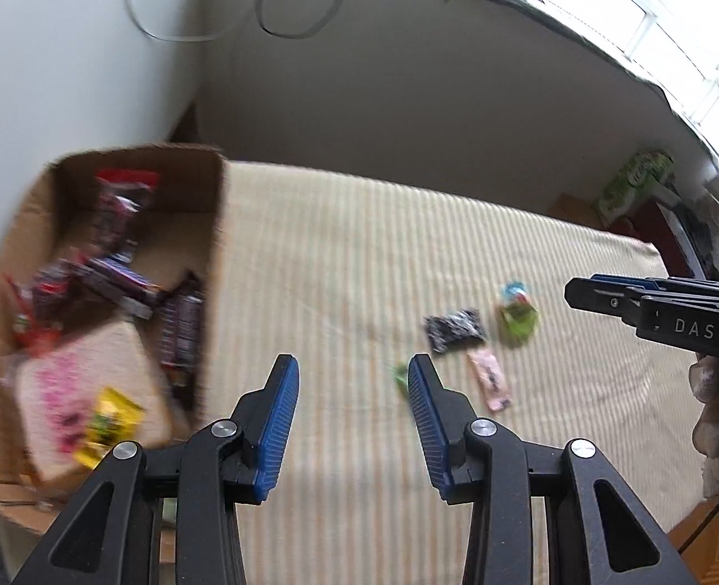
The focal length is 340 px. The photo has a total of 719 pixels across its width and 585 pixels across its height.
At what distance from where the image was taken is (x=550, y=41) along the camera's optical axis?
0.439 meters

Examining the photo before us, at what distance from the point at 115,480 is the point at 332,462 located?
0.150 m

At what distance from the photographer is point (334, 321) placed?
228 mm

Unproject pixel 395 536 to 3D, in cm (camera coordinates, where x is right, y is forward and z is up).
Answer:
(2.2, 16.7, -14.8)

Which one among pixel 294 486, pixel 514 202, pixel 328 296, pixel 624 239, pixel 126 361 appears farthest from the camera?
pixel 514 202

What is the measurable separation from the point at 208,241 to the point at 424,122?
56.5cm

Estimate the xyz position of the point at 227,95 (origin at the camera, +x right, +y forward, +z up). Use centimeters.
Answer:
(-26.1, 55.4, 38.6)

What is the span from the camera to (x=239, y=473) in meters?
0.065

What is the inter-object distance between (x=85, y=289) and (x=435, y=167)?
735 millimetres

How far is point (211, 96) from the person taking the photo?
55.2 centimetres

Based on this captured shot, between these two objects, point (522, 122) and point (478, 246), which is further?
point (522, 122)

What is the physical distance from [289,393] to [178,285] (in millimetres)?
143

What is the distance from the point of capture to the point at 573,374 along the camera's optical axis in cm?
25.3

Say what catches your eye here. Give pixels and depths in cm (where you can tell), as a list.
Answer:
- beige striped cloth (360, 251): 26.1 cm
- small green packet (400, 378)
- green-and-blue packet (517, 315): 25.1 cm
- green carton (634, 179): 67.3 cm
- pink bar (490, 379): 23.2 cm
- toast-shaped pack (87, 396): 12.8 cm

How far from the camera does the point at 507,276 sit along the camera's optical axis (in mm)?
286

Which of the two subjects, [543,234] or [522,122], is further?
[522,122]

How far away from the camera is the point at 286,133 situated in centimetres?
64.8

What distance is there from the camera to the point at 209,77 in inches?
20.20
